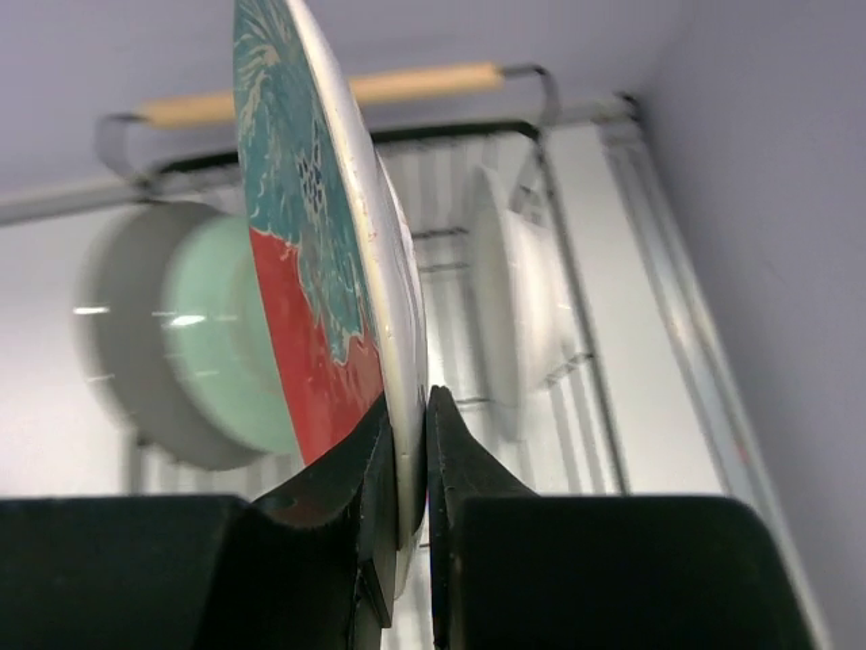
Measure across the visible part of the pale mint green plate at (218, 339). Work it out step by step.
Actual span ≈ 15.0 cm
Opposite edges: (195, 232), (242, 444)
Apparent span = √((242 − 195)² + (444 − 232)²) = 217 px
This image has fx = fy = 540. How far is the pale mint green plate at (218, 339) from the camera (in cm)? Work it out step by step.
Distance from the camera = focal length × actual span / apparent span = 540 × 15.0 / 217 = 37.3 cm
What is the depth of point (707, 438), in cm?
49.4
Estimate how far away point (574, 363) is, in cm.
50.8
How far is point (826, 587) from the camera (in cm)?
46.4
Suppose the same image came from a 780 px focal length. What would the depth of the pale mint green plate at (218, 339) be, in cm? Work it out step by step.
Distance from the camera = focal length × actual span / apparent span = 780 × 15.0 / 217 = 53.9 cm
